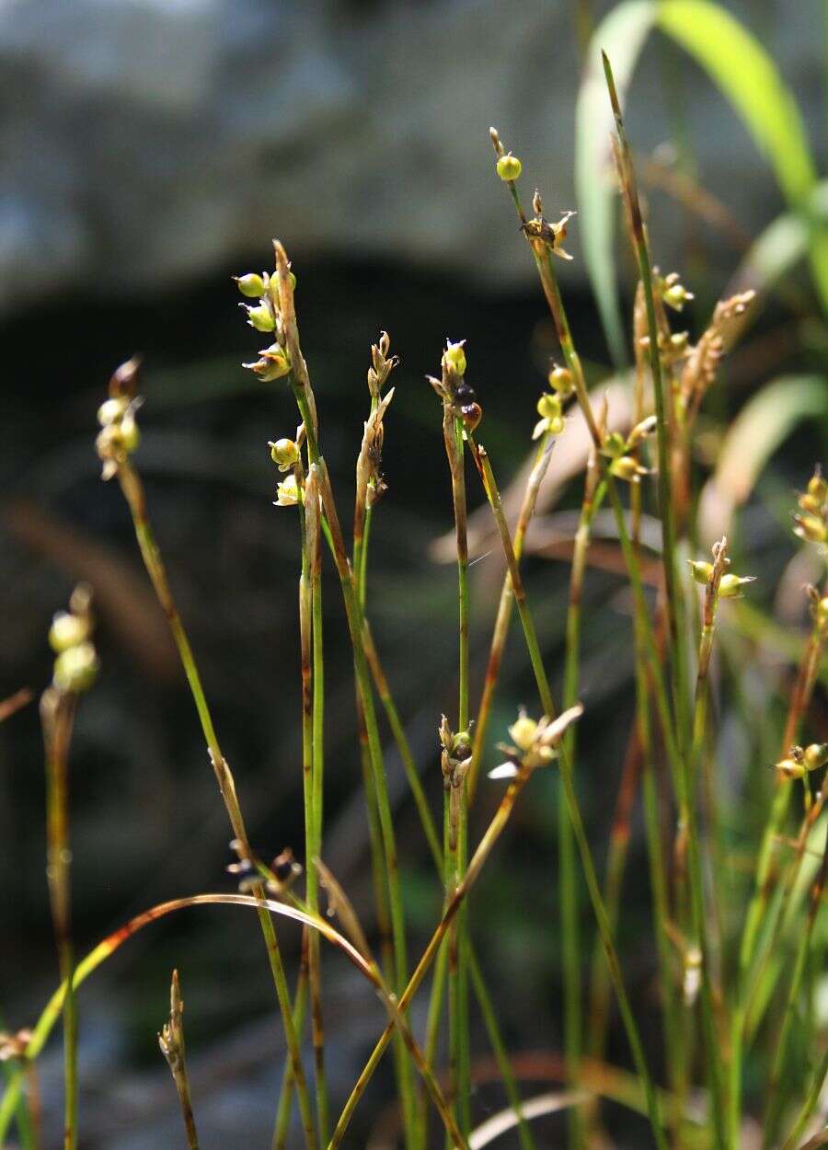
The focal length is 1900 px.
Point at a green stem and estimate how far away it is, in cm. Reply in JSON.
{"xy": [504, 612], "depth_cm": 20.6}
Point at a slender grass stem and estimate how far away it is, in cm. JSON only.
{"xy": [316, 786], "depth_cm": 19.9}
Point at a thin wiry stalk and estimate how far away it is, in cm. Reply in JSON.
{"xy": [357, 648], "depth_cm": 19.2}
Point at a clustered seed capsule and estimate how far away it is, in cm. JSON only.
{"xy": [266, 323], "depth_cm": 17.6}
